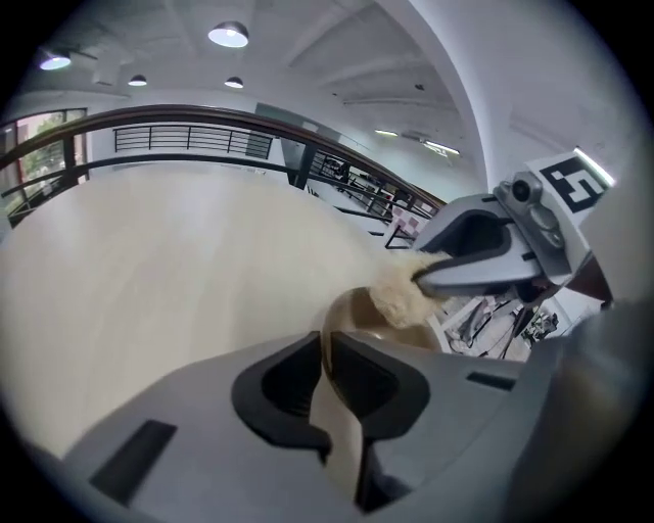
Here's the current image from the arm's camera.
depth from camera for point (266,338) Its depth is about 12.5 centimeters.
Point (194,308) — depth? Maybe 11.6 centimeters.
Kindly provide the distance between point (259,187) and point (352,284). 38.9 centimeters
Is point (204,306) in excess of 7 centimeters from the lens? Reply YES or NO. YES.
